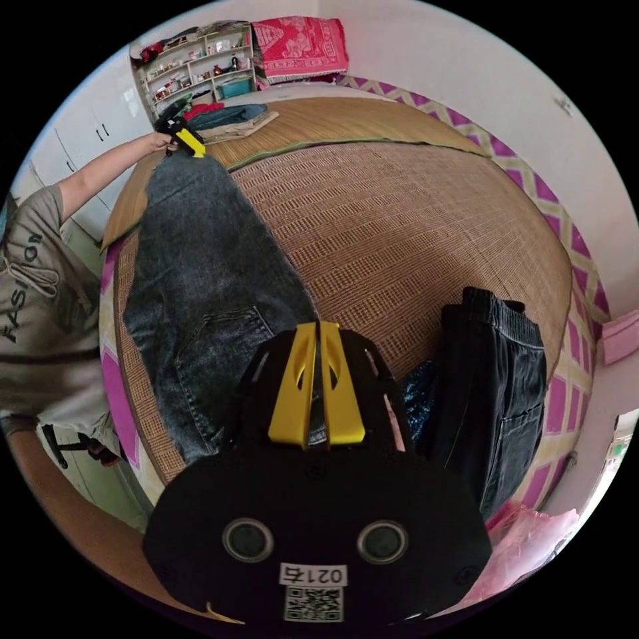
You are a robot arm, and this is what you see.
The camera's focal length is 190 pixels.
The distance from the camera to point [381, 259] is 326 mm.
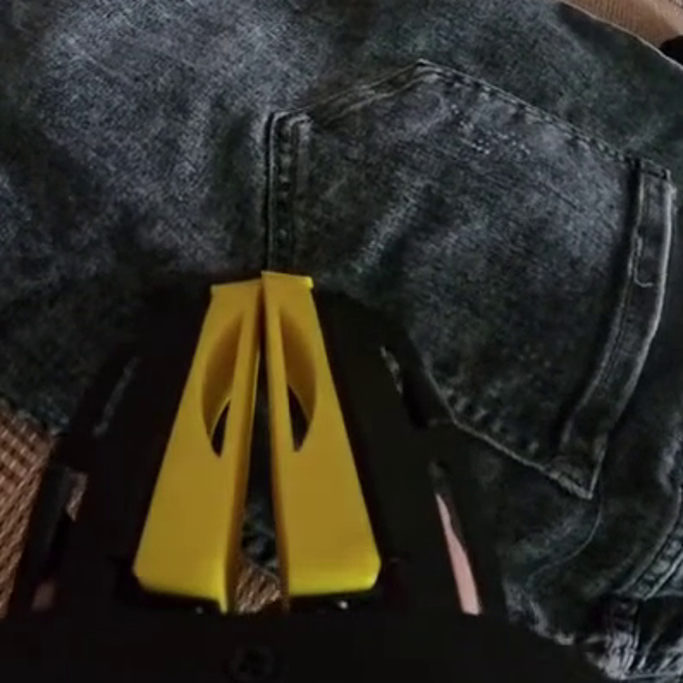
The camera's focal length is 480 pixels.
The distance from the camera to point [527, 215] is 283 mm.
